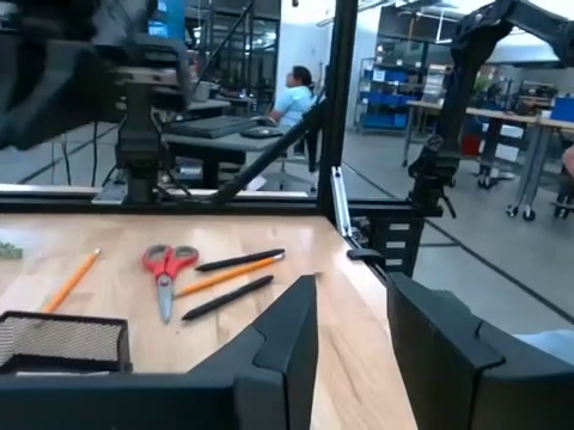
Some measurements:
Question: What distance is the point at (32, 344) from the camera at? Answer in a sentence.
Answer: The distance between the lens and the point at (32, 344) is 344 mm.

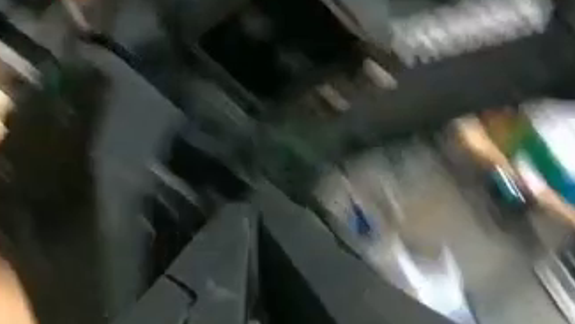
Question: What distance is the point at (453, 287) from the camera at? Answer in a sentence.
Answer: The distance between the lens and the point at (453, 287) is 2359 mm.

